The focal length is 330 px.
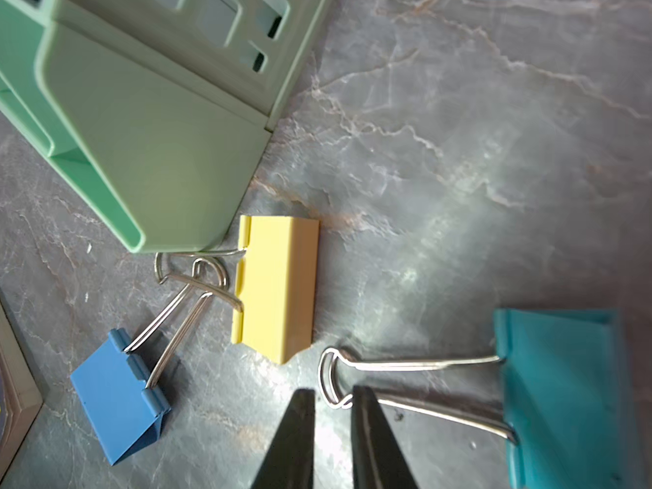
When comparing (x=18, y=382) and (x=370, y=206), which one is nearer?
(x=370, y=206)

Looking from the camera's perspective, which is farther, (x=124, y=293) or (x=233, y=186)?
(x=124, y=293)

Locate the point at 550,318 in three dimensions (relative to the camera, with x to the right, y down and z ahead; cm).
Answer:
(6.5, 2.0, 9.7)

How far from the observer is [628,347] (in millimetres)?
101

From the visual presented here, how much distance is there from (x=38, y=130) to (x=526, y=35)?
9.34 inches

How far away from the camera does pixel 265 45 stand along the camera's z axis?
5.57 inches

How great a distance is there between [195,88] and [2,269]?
269 mm

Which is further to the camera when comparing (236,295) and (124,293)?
(124,293)

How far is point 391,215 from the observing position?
13.3cm

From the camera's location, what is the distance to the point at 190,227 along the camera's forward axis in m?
0.155

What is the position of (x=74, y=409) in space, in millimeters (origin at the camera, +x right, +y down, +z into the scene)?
(-165, 100, 225)

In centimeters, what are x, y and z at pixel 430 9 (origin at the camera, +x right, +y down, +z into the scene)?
(4.2, -8.8, 12.7)

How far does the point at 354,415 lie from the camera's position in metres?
0.111

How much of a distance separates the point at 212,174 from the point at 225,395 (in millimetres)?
101

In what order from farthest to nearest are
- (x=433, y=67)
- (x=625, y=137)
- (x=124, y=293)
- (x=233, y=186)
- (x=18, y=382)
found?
1. (x=18, y=382)
2. (x=124, y=293)
3. (x=233, y=186)
4. (x=433, y=67)
5. (x=625, y=137)

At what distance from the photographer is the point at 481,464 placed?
118 mm

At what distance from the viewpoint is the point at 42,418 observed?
0.790ft

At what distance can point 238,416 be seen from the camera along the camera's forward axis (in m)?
0.166

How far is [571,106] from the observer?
0.350 ft

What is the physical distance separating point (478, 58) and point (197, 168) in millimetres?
121

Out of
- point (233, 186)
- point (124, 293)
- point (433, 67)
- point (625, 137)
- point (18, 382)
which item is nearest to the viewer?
point (625, 137)

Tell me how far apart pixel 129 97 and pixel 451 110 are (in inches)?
4.57

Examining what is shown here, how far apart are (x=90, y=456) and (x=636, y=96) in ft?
1.037
